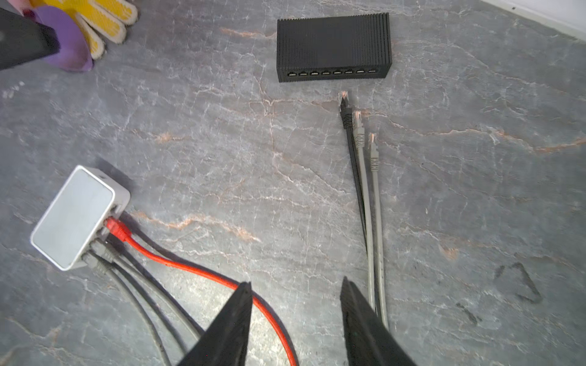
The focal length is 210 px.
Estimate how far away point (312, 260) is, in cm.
24.2
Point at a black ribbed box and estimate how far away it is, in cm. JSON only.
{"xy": [338, 47], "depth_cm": 25.6}
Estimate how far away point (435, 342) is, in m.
0.220
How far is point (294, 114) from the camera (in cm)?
27.3
